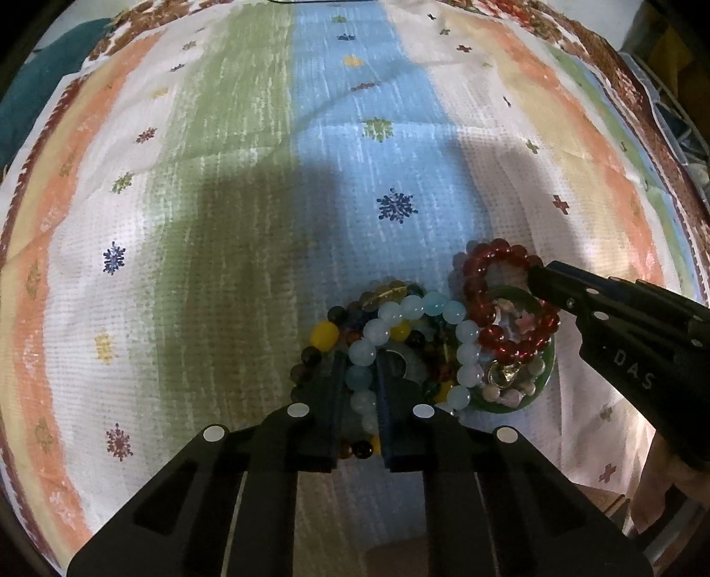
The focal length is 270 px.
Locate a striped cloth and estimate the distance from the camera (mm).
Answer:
(266, 221), 139 mm

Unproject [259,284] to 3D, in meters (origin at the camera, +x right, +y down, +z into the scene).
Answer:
(-0.050, -0.004, 0.130)

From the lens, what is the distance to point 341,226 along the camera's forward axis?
0.468ft

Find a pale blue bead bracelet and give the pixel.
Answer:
(417, 310)

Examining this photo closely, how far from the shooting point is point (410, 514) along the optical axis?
110mm

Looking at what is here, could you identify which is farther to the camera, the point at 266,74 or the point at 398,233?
the point at 266,74

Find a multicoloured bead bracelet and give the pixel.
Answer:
(326, 334)

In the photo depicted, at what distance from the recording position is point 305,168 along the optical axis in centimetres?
14.8

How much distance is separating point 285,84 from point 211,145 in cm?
8.2

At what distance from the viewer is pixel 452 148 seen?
16.1cm

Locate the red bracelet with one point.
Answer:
(496,257)

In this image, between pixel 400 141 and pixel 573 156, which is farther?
pixel 573 156

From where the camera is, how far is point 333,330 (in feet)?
0.409

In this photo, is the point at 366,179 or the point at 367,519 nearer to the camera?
the point at 367,519

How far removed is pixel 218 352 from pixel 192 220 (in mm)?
78

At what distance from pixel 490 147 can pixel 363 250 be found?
0.435ft

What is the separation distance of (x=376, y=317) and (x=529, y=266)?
0.328ft

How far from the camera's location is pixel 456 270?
5.63 inches

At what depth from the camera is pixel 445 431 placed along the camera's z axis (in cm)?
6.8

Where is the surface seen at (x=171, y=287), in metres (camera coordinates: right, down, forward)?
(-0.101, -0.003, 0.122)

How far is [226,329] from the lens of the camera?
0.400 feet
